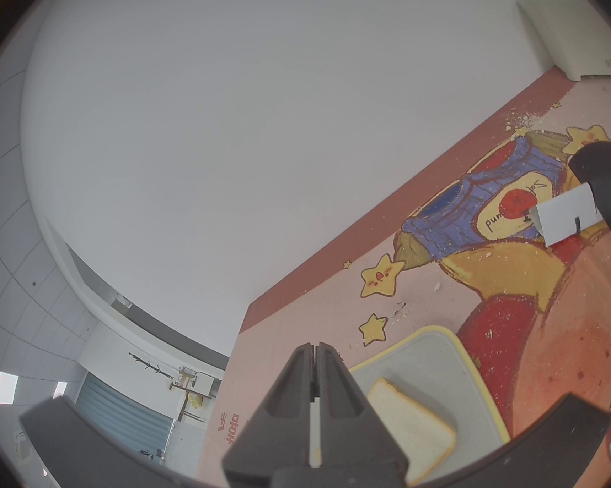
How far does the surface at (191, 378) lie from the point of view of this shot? Maybe 80.2 inches.
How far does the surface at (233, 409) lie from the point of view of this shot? Maybe 10.9 inches.
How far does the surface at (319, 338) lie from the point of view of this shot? Maybe 9.2 inches.
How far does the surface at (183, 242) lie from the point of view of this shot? Maybe 18.7 inches.
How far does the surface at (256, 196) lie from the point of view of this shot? Maybe 14.1 inches.
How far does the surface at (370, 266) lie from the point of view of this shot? Maybe 9.6 inches.
